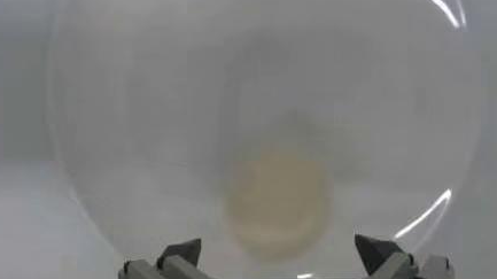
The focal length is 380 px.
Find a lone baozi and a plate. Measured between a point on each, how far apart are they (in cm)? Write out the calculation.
Lone baozi: at (278, 199), depth ~ 29.1 cm
Plate: at (124, 114), depth ~ 26.1 cm
Gap across the image ~ 12.4 cm
Depth gap = 29.1 - 26.1 = 3.0 cm
Straight-line distance = sqrt(gap across the image**2 + depth gap**2) = sqrt(12.4**2 + 3.0**2) = 12.8 cm
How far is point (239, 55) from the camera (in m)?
0.27
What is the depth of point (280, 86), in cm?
28.2
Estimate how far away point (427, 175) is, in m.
0.31
